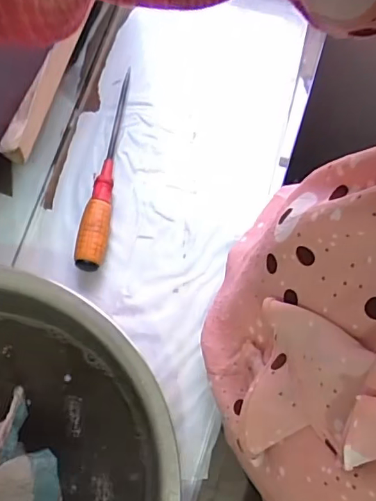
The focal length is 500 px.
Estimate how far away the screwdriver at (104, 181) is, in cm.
50.3
